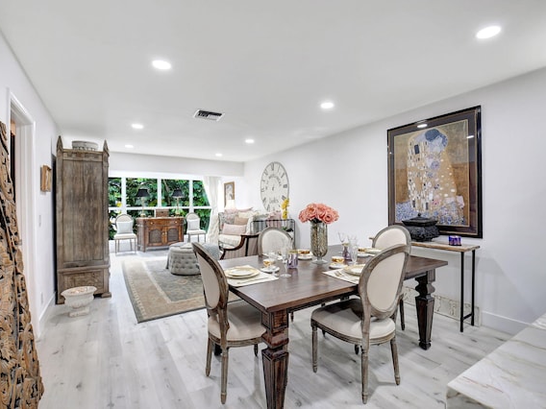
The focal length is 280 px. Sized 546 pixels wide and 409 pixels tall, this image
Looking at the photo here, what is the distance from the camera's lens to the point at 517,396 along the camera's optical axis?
0.65 meters

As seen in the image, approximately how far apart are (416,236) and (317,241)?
141cm

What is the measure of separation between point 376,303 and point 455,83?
2.34 metres

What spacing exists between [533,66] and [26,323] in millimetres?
4276

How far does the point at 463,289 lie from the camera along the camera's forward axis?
297 cm

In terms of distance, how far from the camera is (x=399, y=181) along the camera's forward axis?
143 inches

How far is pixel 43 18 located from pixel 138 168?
4.97 metres

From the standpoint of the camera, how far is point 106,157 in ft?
12.9

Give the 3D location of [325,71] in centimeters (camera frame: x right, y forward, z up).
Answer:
(47, 250, 118)

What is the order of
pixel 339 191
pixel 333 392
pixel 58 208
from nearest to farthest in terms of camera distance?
1. pixel 333 392
2. pixel 58 208
3. pixel 339 191

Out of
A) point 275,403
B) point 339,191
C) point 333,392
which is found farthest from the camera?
point 339,191

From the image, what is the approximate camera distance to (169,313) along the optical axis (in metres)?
3.28

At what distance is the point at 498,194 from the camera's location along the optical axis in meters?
2.75

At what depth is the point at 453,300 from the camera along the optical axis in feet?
10.2

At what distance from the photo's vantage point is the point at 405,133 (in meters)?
3.58

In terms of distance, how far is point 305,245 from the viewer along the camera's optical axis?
218 inches

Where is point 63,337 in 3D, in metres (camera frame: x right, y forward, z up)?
(-1.99, 2.75, -1.27)

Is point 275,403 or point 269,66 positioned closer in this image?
point 275,403

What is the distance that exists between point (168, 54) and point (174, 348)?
247 cm

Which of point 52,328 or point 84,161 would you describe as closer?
point 52,328

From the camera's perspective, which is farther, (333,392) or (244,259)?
(244,259)

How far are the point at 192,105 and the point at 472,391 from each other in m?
3.50

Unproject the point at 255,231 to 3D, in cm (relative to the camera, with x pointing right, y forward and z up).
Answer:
(-38, 611, -59)
